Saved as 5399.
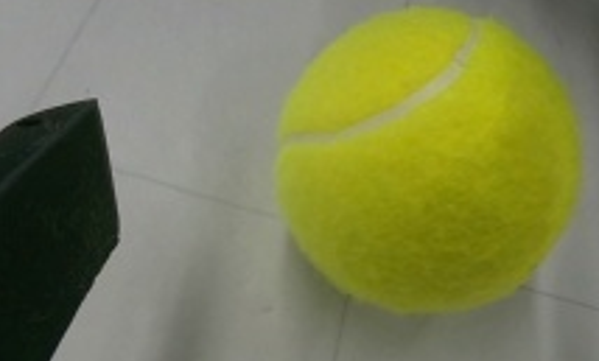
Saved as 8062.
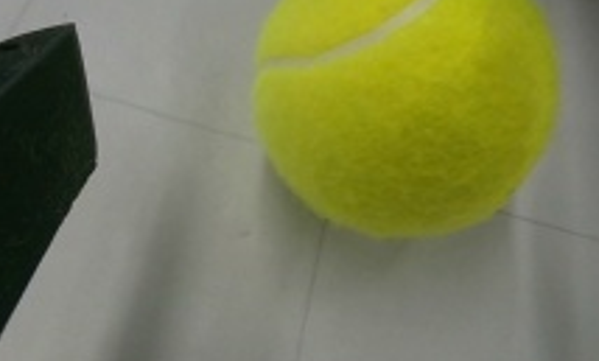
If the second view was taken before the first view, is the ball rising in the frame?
No
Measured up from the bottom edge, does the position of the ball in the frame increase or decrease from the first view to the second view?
Increase
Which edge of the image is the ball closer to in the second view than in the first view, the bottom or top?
Top
